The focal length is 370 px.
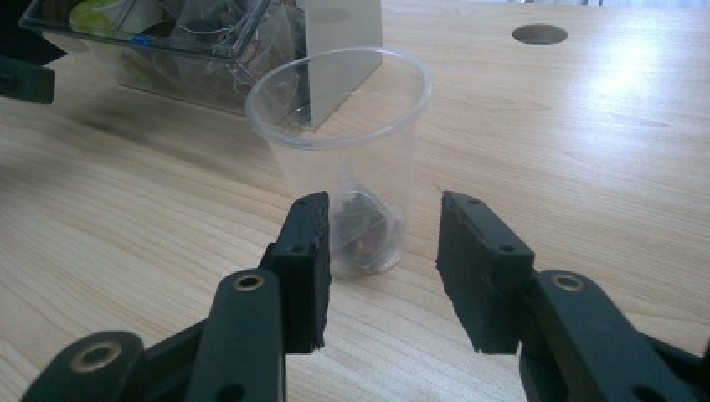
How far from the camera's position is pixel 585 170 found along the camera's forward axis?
0.727ft

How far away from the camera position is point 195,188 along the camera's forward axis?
25.2 cm

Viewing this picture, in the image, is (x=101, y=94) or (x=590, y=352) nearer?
(x=590, y=352)

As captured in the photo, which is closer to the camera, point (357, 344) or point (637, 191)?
point (357, 344)

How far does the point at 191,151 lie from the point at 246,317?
256 mm

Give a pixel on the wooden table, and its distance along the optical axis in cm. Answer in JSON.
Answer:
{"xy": [586, 158], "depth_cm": 22.8}

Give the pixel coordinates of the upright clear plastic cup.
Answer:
(349, 151)

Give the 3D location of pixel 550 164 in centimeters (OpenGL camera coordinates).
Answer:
(12.3, 2.2, -22.8)

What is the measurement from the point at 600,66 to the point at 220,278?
0.337 metres

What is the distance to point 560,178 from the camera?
21.9cm

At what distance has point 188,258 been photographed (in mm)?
209

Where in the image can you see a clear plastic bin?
(159, 42)

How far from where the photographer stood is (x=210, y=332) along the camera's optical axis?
0.187 feet

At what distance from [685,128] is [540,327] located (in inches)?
10.20

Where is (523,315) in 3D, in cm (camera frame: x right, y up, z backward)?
(3.4, -2.3, -7.3)

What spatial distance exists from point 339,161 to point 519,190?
0.140 metres

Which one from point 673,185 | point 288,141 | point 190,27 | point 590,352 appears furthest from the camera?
point 190,27

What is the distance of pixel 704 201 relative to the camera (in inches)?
7.67

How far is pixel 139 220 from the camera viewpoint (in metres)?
0.236

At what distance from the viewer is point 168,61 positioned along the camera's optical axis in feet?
0.873
